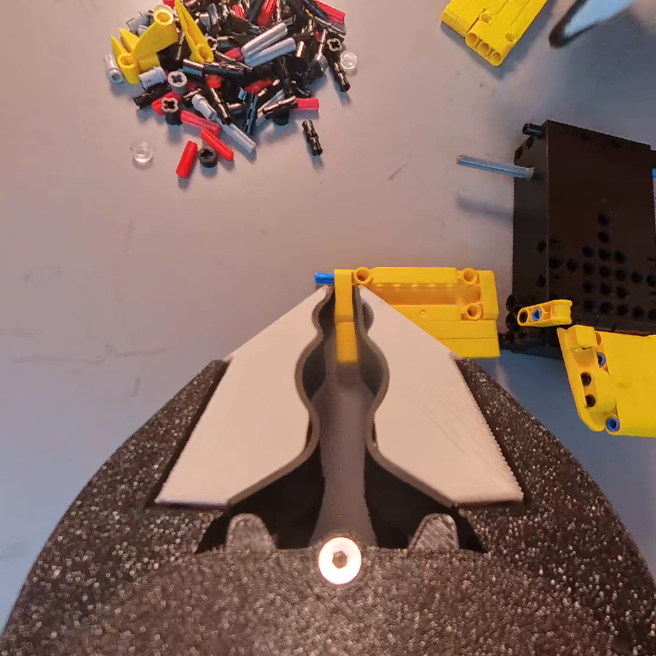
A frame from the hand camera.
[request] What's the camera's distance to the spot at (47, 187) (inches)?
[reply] 6 inches.
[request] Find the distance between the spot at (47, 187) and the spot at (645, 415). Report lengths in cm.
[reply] 24 centimetres.
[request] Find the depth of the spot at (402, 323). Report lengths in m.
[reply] 0.11 metres.
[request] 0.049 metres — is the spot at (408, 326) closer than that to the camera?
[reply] No.
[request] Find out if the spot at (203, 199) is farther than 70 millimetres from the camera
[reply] Yes.
